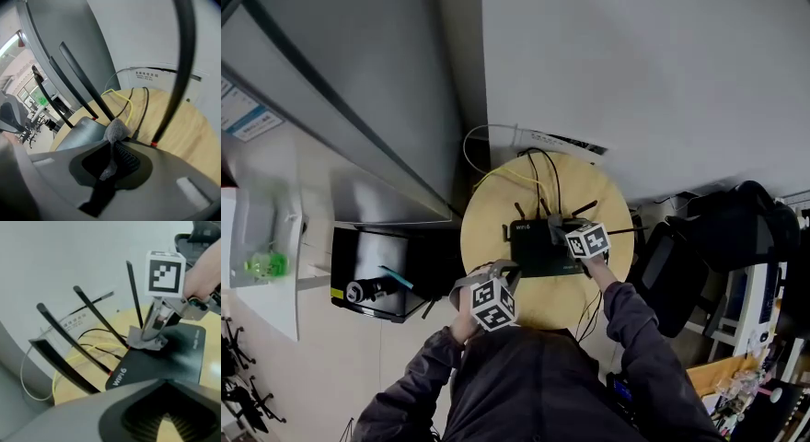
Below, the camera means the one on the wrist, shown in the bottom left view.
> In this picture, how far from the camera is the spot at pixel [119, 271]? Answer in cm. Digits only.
50.0
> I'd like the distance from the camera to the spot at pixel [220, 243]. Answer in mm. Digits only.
104
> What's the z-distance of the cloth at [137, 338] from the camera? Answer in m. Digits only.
0.277
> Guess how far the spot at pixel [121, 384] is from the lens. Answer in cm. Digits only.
22.3
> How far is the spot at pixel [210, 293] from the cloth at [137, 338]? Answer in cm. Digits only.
19.6
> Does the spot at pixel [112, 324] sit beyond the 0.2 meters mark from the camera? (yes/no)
yes
